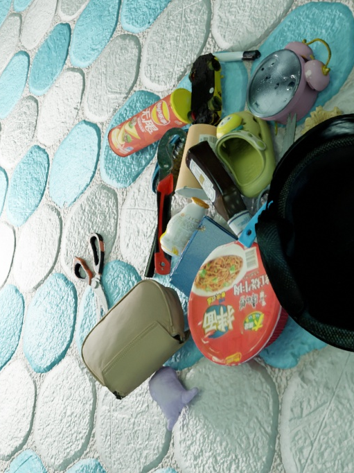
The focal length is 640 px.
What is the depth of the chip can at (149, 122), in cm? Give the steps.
Edge pixels: (110, 148), (191, 98)
Real size across the view ≈ 19.1 cm
Apparent size = √((191 - 110)² + (148 - 98)²) = 95 px
Depth = focal length · real size / apparent size = 640 · 19.1 / 95 = 128.7 cm
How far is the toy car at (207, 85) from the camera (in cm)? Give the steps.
Edge pixels: (205, 54), (206, 124)
Real size across the view ≈ 13.2 cm
Apparent size = √((206 - 205)² + (124 - 54)²) = 70 px
Depth = focal length · real size / apparent size = 640 · 13.2 / 70 = 120.7 cm
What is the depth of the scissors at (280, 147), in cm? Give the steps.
Edge pixels: (271, 122), (257, 211)
Real size across the view ≈ 14.0 cm
Apparent size = √((271 - 257)² + (211 - 122)²) = 90 px
Depth = focal length · real size / apparent size = 640 · 14.0 / 90 = 99.6 cm
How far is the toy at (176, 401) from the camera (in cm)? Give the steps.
Edge pixels: (198, 389), (167, 428)
Real size across the view ≈ 8.3 cm
Apparent size = √((198 - 167)² + (428 - 389)²) = 50 px
Depth = focal length · real size / apparent size = 640 · 8.3 / 50 = 106.2 cm
